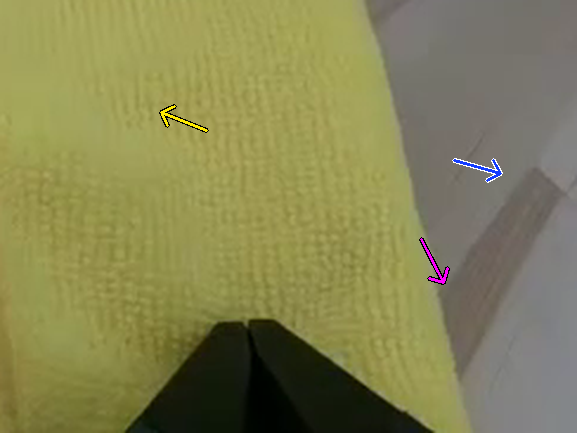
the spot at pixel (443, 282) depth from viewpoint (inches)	5.7
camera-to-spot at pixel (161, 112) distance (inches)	4.6
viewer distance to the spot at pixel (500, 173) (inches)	6.5
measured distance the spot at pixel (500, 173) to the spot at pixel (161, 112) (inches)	3.1
